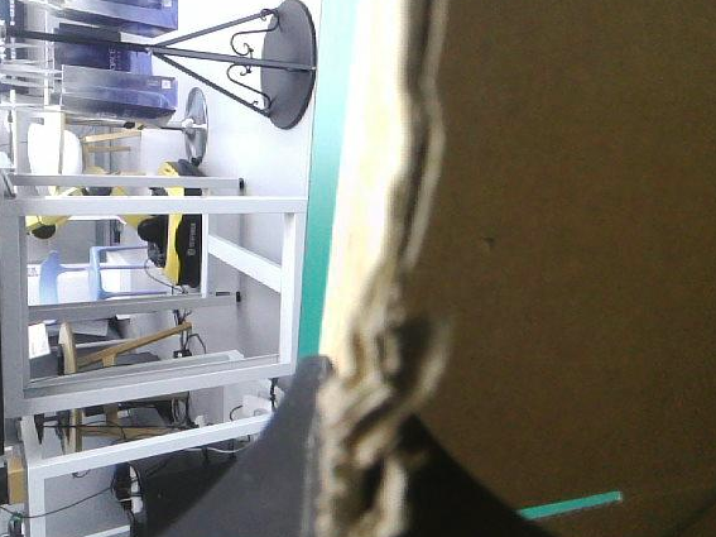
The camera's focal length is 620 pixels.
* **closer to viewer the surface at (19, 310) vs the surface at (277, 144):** The surface at (19, 310)
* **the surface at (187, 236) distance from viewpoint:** 3.3m
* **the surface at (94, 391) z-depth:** 1.9m
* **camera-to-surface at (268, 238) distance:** 2.6m
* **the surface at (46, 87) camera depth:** 1.9m
